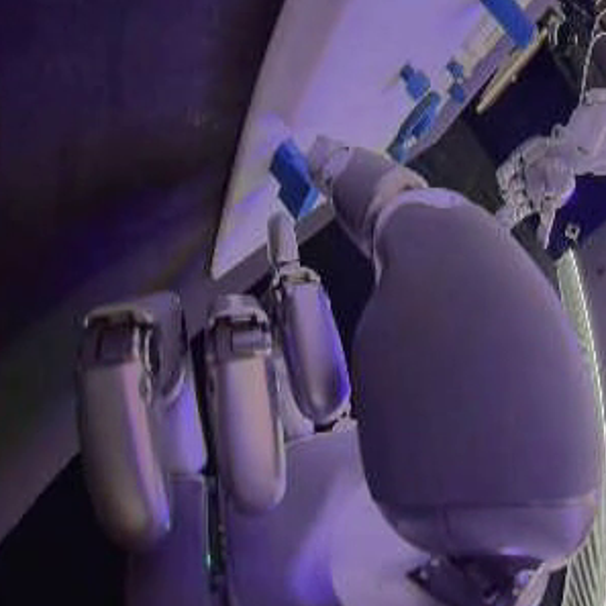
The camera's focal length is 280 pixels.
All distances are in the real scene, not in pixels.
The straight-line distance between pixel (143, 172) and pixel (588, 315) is 2.515 m.
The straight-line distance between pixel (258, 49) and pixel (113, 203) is 0.063 m.
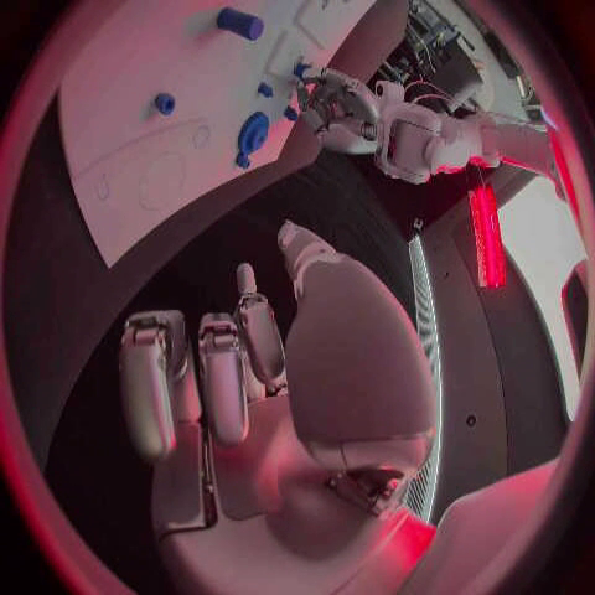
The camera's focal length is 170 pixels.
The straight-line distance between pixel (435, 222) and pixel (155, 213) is 3.093 m.
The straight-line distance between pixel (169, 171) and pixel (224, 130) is 0.086 m.
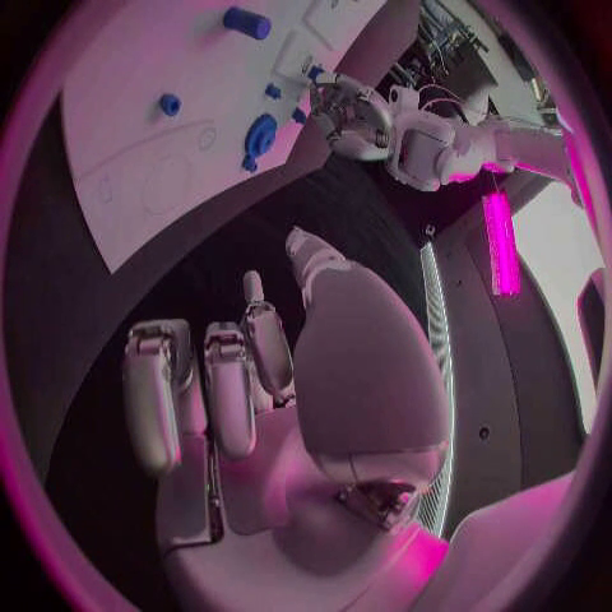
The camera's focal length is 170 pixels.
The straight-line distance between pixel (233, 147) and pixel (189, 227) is 0.128 m.
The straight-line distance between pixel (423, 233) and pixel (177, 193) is 2.961 m.
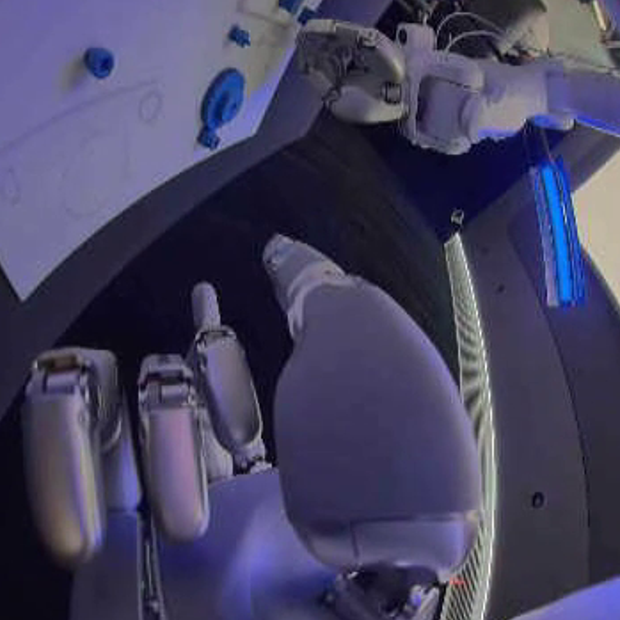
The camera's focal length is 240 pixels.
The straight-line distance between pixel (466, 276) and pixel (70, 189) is 2.573 m.
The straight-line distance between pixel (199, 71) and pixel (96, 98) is 0.106 m.
